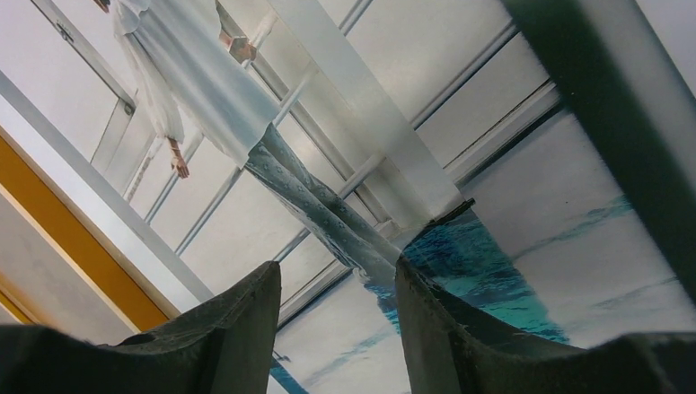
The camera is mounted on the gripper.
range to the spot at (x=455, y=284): 14.2 cm
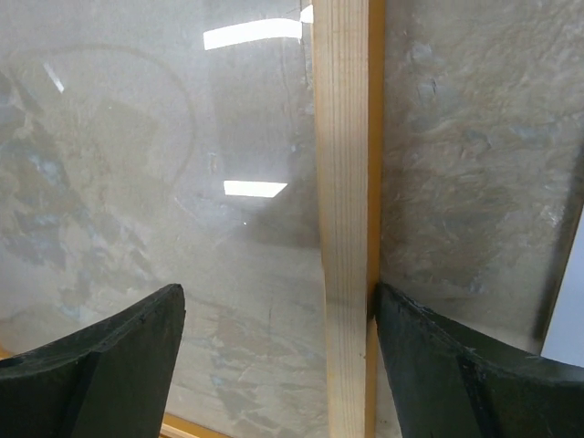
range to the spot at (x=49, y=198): 21.0 cm
